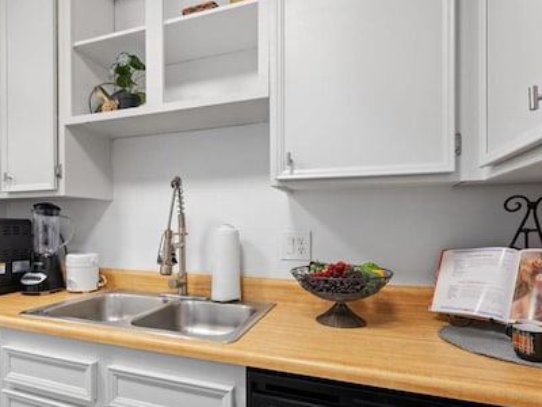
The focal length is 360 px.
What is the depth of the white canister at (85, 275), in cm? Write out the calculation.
Endpoints: (82, 253), (82, 293)
Physical size ≈ 19.4 cm
Size in the image = 293 − 253 = 40 px
Distance = focal length × physical size ÷ size in the image = 360 × 19.4 ÷ 40 = 174.6 cm
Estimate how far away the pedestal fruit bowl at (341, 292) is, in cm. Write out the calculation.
Endpoints: (291, 274), (393, 274)
Physical size ≈ 32.8 cm
Size in the image = 393 − 291 = 102 px
Distance = focal length × physical size ÷ size in the image = 360 × 32.8 ÷ 102 = 115.8 cm
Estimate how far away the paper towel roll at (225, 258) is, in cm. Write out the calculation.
Endpoints: (224, 224), (226, 302)
Physical size ≈ 32.9 cm
Size in the image = √((226 − 224)² + (302 − 224)²) = 78 px
Distance = focal length × physical size ÷ size in the image = 360 × 32.9 ÷ 78 = 151.8 cm
